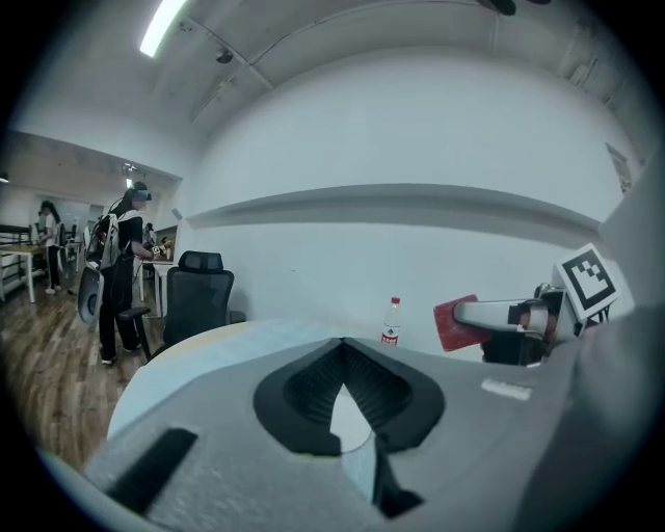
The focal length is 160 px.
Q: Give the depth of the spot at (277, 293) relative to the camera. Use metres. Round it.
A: roughly 1.13 m
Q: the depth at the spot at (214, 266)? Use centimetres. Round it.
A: roughly 106 cm
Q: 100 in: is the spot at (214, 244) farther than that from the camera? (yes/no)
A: no
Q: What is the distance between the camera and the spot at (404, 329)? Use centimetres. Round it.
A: roughly 77 cm
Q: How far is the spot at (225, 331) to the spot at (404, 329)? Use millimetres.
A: roughly 859 mm
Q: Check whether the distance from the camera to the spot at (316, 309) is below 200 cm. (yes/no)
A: yes
